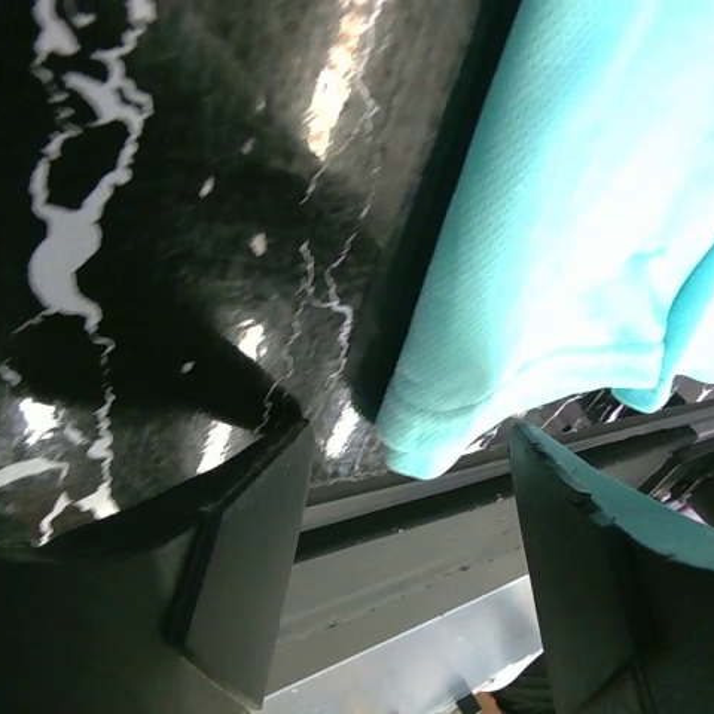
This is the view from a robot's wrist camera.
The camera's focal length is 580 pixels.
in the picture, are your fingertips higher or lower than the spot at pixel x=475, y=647 higher
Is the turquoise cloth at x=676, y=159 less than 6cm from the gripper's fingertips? no
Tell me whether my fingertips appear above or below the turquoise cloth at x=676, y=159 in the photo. below
